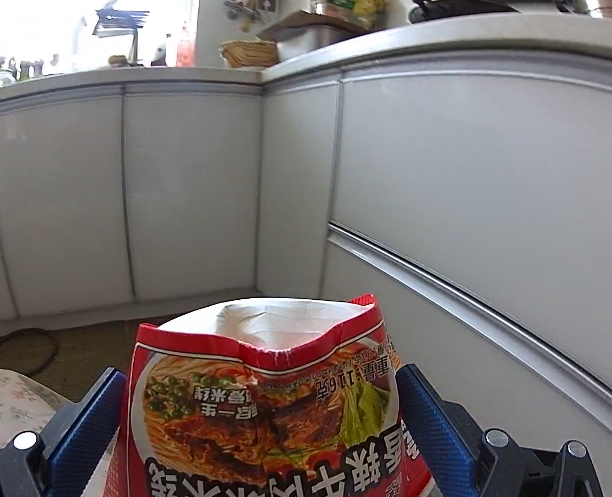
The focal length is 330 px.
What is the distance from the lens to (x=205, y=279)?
0.976 m

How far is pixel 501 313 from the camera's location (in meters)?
0.340

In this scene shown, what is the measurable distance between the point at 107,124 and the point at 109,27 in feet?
1.701

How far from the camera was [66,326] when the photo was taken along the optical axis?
79.8 centimetres

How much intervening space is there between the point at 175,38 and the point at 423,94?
1.261 metres

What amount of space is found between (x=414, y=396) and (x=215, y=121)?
0.894 metres

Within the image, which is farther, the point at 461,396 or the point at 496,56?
the point at 461,396

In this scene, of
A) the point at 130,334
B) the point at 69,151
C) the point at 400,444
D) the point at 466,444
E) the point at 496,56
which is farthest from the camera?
the point at 130,334

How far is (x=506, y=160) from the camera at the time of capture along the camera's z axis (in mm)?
320

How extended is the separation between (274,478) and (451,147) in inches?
16.73

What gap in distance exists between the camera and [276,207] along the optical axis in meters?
0.888

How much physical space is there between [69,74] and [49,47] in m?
0.735

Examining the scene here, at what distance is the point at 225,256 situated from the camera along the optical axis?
98.4 centimetres

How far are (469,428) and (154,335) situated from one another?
0.090 m

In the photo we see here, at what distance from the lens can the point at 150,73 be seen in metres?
0.696

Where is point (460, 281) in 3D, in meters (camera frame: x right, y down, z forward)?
(0.204, 0.039, 0.397)

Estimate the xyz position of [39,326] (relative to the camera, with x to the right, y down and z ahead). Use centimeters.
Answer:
(-81.6, 22.7, 75.0)

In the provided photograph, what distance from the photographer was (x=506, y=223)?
0.331m

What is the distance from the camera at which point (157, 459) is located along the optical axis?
67mm

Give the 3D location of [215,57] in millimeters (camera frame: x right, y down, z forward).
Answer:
(-365, -851, 1237)

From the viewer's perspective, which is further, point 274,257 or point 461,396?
point 274,257

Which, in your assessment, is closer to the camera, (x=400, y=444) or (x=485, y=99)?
(x=400, y=444)

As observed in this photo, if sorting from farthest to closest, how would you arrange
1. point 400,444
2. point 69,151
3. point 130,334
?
point 130,334
point 69,151
point 400,444
